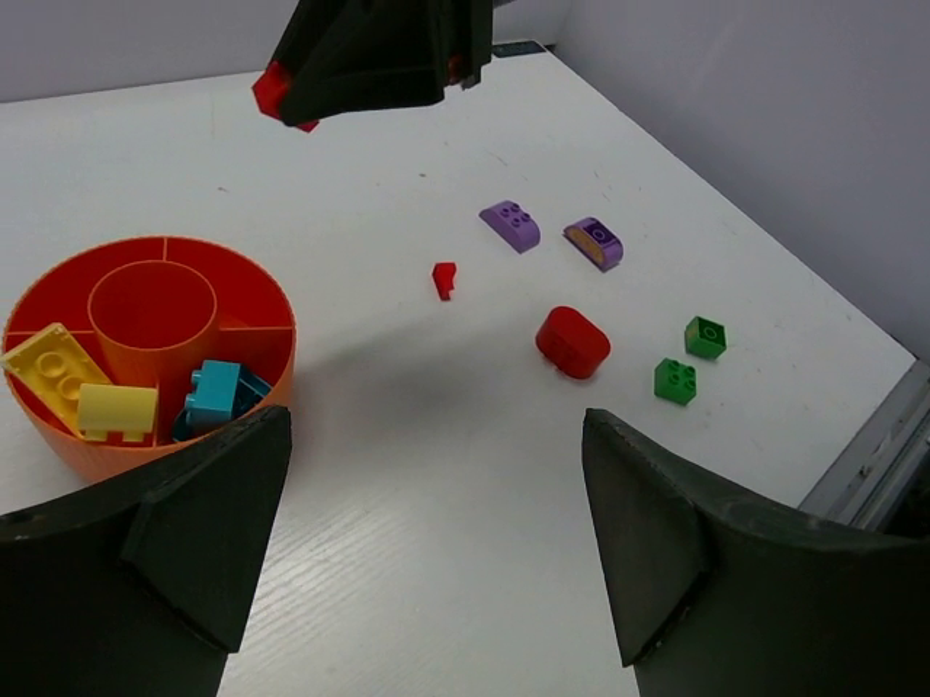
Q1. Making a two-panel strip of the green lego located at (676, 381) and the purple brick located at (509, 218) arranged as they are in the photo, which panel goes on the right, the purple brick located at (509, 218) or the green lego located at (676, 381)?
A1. the green lego

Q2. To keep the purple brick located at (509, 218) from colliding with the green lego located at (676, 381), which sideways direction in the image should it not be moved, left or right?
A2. right

